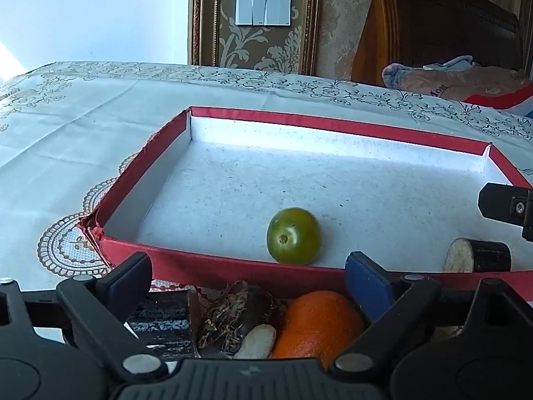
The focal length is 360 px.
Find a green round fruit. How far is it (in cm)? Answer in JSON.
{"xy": [294, 240], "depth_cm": 19.8}
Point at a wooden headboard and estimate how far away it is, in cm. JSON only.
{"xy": [423, 19], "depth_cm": 120.4}
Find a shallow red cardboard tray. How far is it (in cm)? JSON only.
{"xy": [179, 266], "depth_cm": 17.7}
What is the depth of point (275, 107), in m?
0.460
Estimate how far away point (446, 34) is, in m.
1.323
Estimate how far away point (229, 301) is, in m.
0.149
